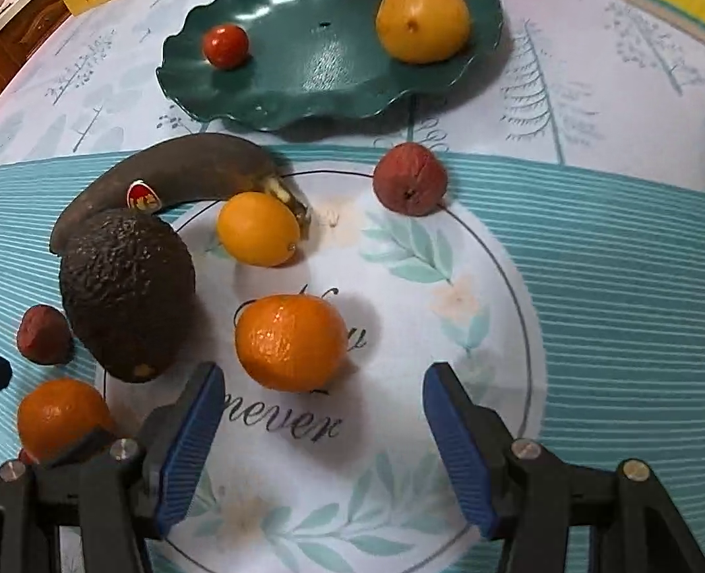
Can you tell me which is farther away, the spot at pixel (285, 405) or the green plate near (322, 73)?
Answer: the green plate near (322, 73)
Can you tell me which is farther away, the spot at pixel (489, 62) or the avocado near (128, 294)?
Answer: the spot at pixel (489, 62)
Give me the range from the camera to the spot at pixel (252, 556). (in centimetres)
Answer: 13 cm
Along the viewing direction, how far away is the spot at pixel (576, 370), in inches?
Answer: 6 in
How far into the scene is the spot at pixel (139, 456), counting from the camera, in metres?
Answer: 0.07 m
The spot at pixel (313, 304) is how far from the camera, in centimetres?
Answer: 14 cm
